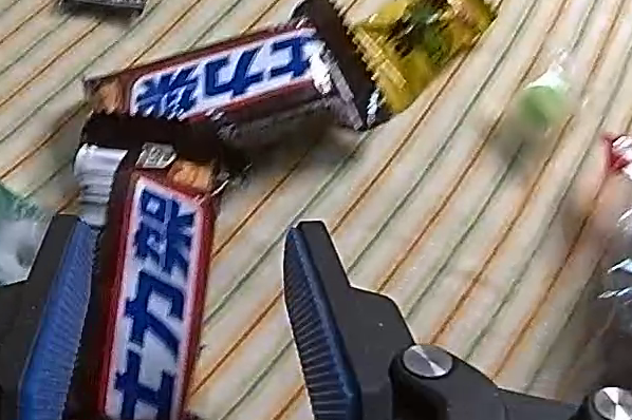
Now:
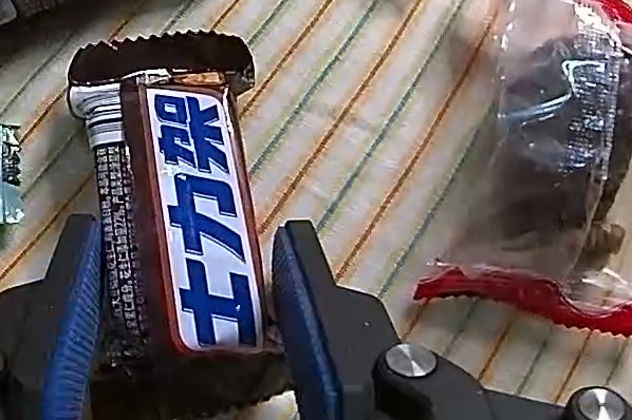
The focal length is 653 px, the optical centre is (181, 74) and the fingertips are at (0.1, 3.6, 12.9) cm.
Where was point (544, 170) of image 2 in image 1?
out of view
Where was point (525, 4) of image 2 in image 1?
[626, 178]
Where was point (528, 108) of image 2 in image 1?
out of view
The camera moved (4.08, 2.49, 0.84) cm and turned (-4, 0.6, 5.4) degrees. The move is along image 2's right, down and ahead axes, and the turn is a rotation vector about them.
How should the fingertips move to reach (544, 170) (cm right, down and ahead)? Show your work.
Match in image 1: out of view, so can't triangulate
Estimated depth ≈ 10.8 cm
Right of the camera ≈ 6.8 cm
Down from the camera ≈ 1.8 cm
From the fingertips = (right, down, depth) − fingertips = (6.8, 1.8, 10.8) − (0.1, 3.6, 12.9) = (6.7, -1.8, -2.1) cm
Is that point where the fingertips would close? no
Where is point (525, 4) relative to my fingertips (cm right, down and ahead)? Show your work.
Match in image 1: (626, 178)
Lens distortion: too large to triangulate
Estimated depth ≈ 12.6 cm
Right of the camera ≈ 7.4 cm
Down from the camera ≈ -1.5 cm
From the fingertips = (right, down, depth) − fingertips = (7.4, -1.5, 12.6) − (0.1, 3.6, 12.9) = (7.3, -5.1, -0.3) cm
Is that point where the fingertips would close? no
